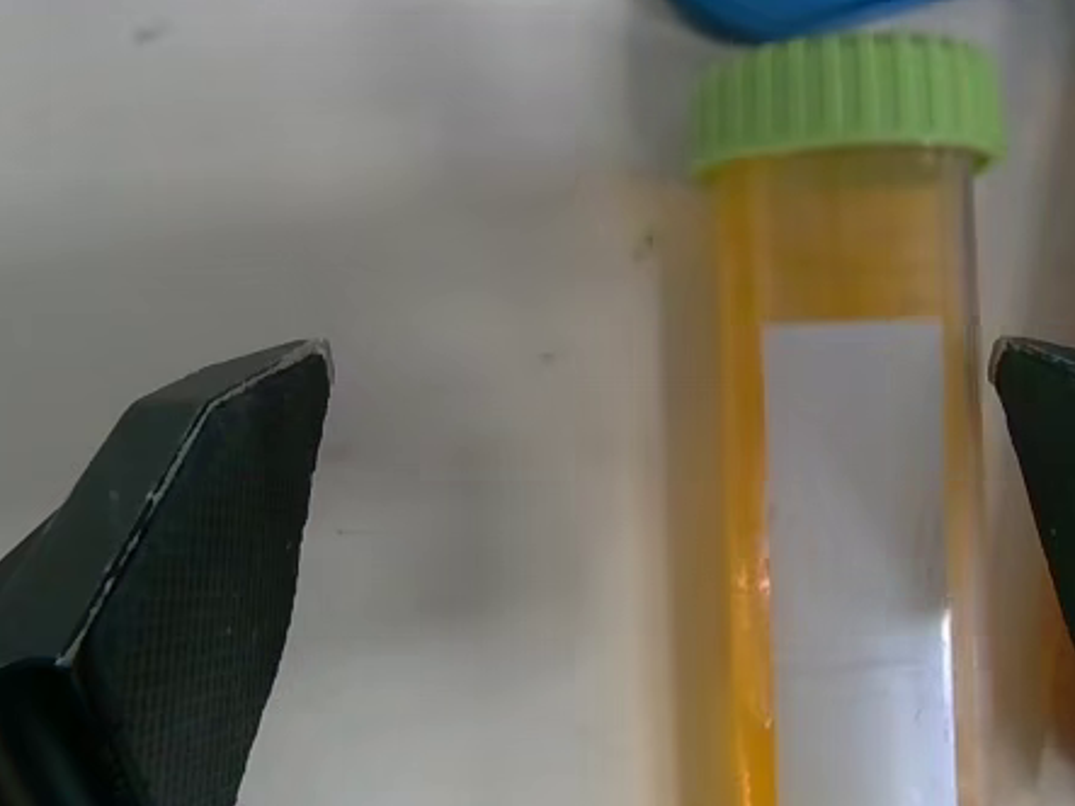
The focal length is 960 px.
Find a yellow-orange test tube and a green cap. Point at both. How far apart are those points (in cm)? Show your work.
Yellow-orange test tube: at (843, 146), depth ≈ 11.2 cm
Green cap: at (857, 91), depth ≈ 11.1 cm
Offset across the image ≈ 0.6 cm
Depth offset = 11.2 - 11.1 = 0.1 cm
Distance = sqrt(offset across the image^2 + depth offset^2) = sqrt(0.6^2 + 0.1^2) = 0.6 cm
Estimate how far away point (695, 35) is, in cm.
14.0
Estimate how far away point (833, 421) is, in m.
0.108
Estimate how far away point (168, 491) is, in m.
0.067
